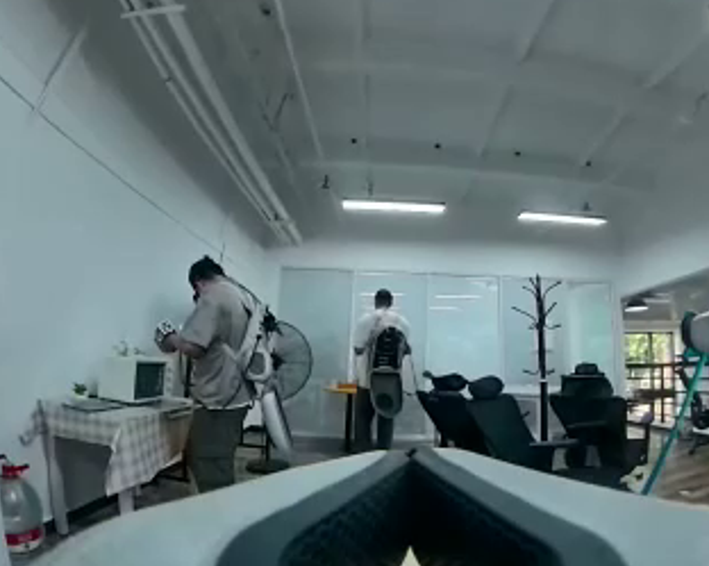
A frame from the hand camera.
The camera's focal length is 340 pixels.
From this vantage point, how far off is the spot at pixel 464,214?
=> 5.17 m
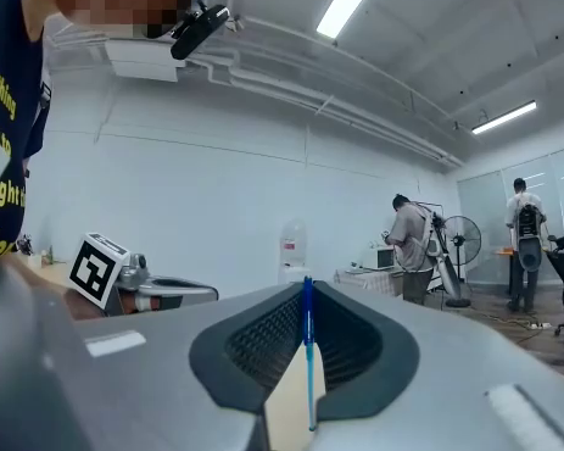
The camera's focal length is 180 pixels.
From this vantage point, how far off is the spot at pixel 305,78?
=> 2.17 m
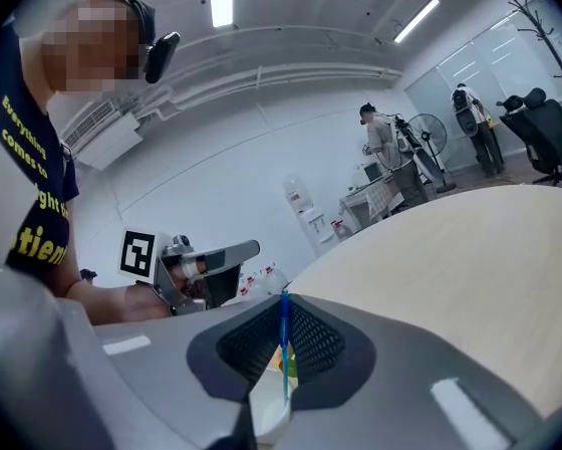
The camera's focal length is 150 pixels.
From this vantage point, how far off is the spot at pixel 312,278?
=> 0.54 m
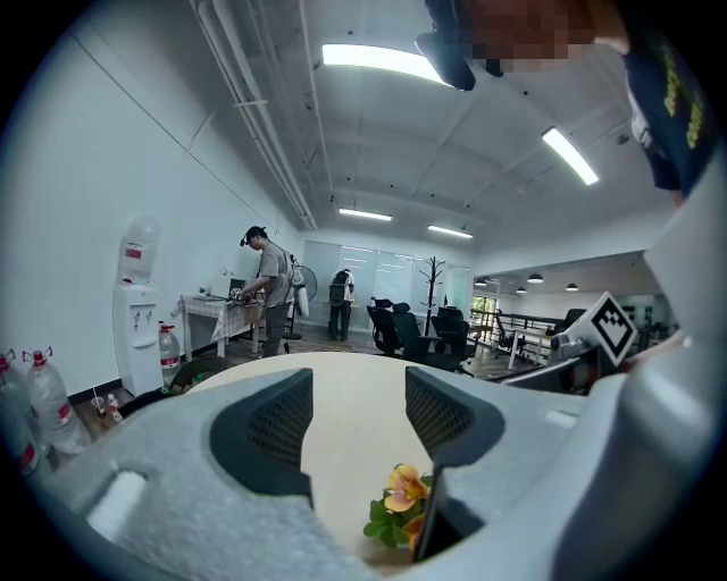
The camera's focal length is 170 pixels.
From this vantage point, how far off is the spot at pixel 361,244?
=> 4.97 m
